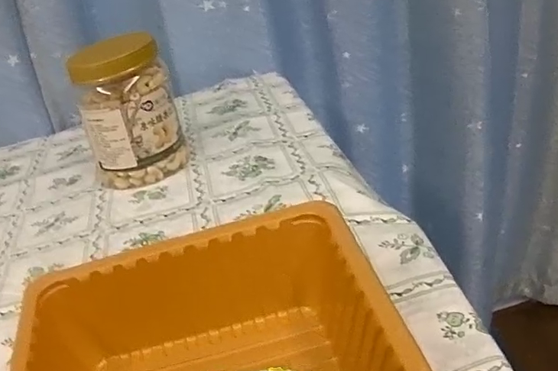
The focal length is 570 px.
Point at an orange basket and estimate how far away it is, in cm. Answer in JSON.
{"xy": [119, 337], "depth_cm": 38.0}
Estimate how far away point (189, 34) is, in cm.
76.0
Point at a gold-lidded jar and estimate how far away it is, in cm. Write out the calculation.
Position in the image: (123, 85)
Opposite edges: (83, 125), (172, 98)
Span in pixels = √((172 − 83)² + (125 − 98)²) = 93 px
True span ≈ 9.3 cm
Distance = focal length × true span ÷ span in pixels = 570 × 9.3 ÷ 93 = 57.0 cm
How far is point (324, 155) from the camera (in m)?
0.55
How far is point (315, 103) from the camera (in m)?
0.93
